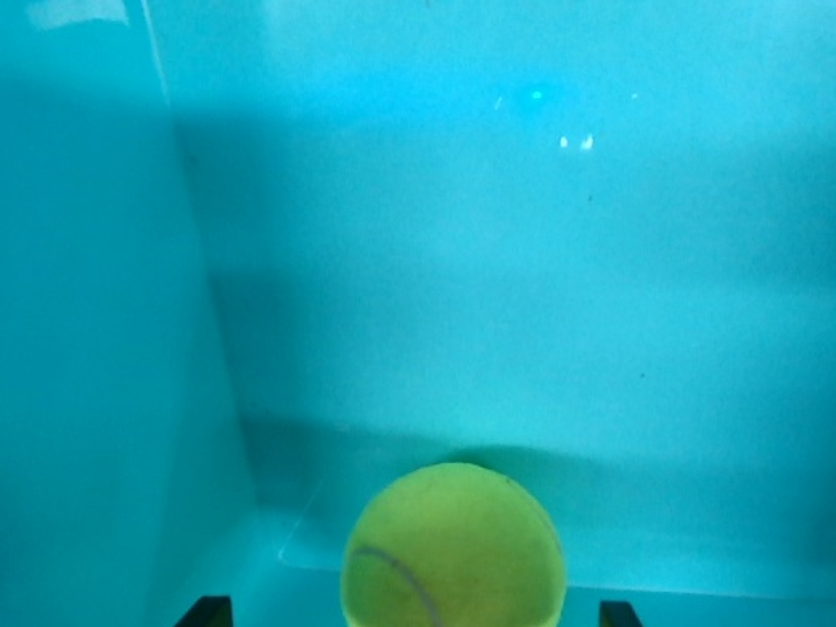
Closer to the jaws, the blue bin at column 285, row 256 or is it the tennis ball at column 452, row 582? The tennis ball
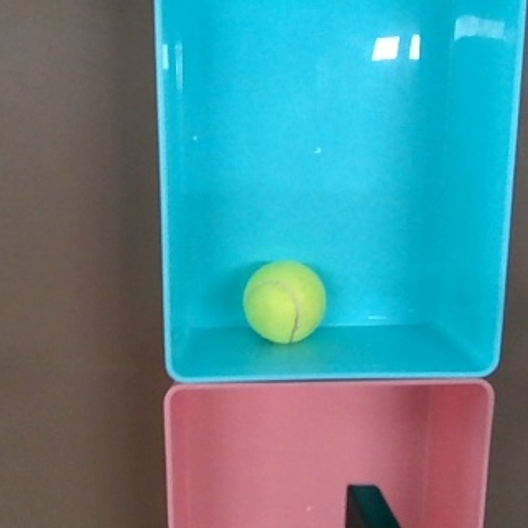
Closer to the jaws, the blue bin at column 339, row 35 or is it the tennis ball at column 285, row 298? The tennis ball
